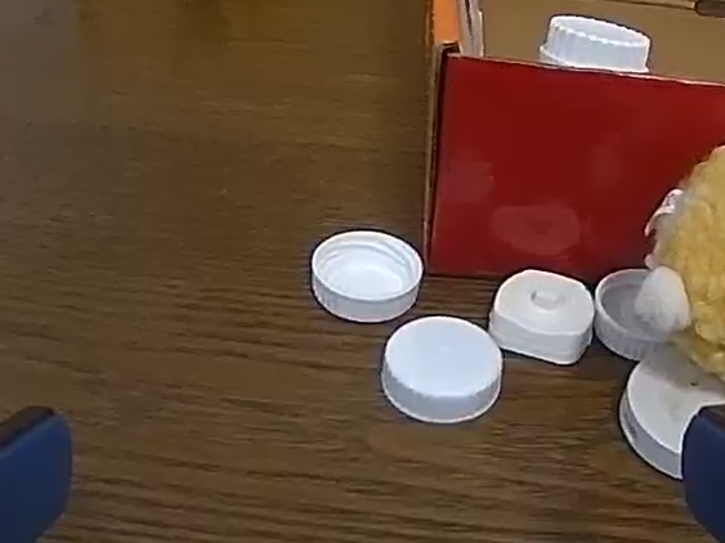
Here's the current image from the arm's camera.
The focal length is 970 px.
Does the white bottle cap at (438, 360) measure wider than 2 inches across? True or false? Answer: false
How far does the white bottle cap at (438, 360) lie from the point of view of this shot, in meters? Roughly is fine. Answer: around 0.23 meters
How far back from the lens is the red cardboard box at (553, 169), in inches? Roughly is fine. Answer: around 10 inches
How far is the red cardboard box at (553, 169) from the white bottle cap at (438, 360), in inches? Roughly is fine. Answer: around 2 inches
